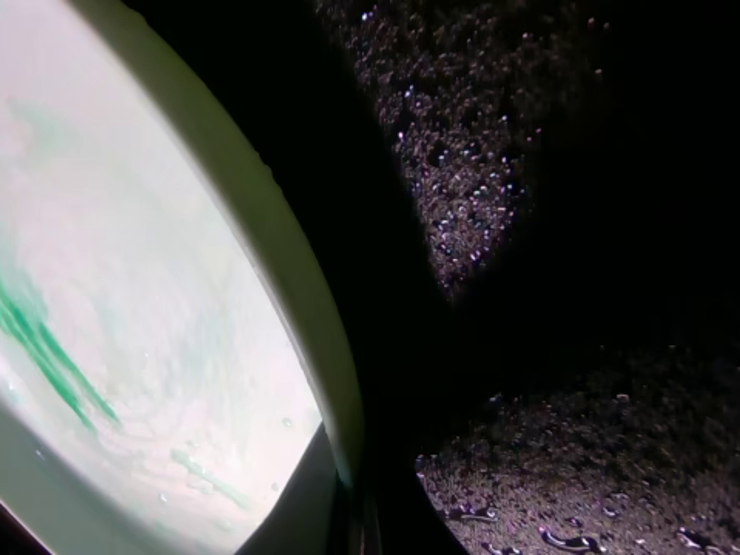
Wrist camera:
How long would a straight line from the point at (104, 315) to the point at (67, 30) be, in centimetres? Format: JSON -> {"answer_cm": 6.7}
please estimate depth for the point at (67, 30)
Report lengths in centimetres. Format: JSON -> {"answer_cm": 8.5}
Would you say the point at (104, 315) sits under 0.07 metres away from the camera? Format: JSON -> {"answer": false}
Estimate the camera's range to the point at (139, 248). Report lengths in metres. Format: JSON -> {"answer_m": 0.106}
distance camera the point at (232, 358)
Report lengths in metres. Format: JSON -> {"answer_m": 0.106}
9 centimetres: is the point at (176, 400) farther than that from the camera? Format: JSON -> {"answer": true}
